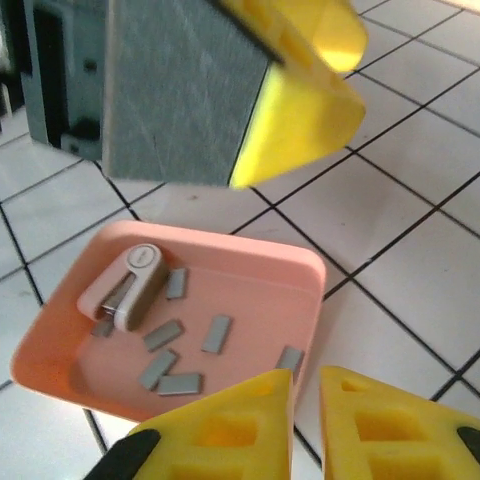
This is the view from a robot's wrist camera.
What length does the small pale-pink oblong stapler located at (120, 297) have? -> 67 mm
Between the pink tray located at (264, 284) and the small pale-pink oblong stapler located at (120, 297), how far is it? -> 105 mm
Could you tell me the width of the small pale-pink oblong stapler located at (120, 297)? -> 44 mm
